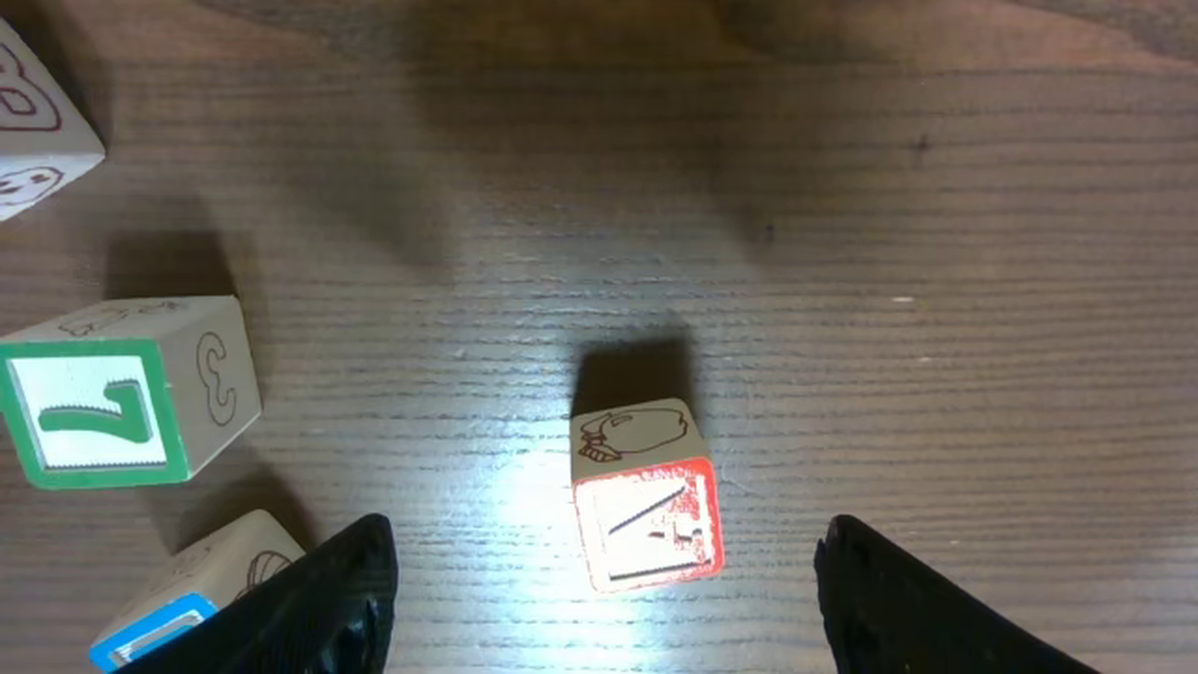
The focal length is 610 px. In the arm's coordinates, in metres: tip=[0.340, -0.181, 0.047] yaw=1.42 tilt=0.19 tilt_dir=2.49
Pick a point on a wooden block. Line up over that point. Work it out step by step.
Wooden block: at (227, 564)
Going straight down, the gripper lands at: (586, 466)
Offset right in the picture: about -0.079 m
Offset up in the picture: about -0.027 m
Picture right, in the arm's axes = (cos(yaw), sin(yaw)) = (cos(1.42), sin(1.42)) = (0.150, 0.989)
Picture up, in the arm's axes = (-sin(yaw), cos(yaw)) = (-0.989, 0.150)
Move = offset right * picture right + offset up * picture up = -0.079 * (0.150, 0.989) + (-0.027) * (-0.989, 0.150) = (0.015, -0.082) m
Target = tip + move = (0.340, -0.181) + (0.015, -0.082) = (0.355, -0.263) m
Distance to move = sqrt(0.015^2 + (-0.082)^2) = 0.083 m
Lined up before the move (within 0.02 m)? 0.083 >= 0.02, so no
